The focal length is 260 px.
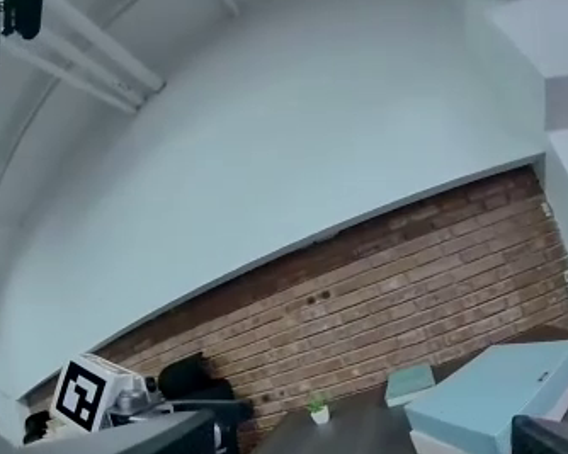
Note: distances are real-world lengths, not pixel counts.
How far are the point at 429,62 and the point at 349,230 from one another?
2.768ft

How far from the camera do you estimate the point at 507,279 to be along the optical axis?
749 mm

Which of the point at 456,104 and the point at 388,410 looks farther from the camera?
the point at 456,104

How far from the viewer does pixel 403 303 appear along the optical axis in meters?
0.901

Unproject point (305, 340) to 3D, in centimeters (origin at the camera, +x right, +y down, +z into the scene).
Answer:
(7.4, 47.9, 103.1)

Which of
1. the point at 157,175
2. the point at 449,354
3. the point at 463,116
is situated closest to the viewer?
the point at 449,354

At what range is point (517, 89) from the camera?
74.2 cm

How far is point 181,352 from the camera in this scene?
1.298 m

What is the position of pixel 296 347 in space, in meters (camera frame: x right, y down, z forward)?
(0.036, 0.513, 1.039)

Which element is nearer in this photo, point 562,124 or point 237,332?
point 562,124

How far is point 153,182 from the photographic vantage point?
144.1 centimetres

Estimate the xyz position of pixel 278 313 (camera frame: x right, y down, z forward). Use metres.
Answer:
(-0.037, 0.376, 1.113)

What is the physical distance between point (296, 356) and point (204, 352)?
0.507 m

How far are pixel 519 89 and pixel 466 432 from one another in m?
1.198

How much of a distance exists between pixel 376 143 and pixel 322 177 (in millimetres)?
249

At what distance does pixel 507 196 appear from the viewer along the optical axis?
2.731ft

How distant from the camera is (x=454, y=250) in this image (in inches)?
34.27

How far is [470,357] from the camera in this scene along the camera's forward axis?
2.280 ft

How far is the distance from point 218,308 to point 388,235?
2.847ft

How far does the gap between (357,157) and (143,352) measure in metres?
1.565

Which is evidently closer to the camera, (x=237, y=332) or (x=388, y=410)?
(x=388, y=410)

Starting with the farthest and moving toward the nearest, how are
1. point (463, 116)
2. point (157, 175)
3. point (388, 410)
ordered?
point (157, 175) → point (463, 116) → point (388, 410)

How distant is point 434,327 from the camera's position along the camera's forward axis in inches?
32.47
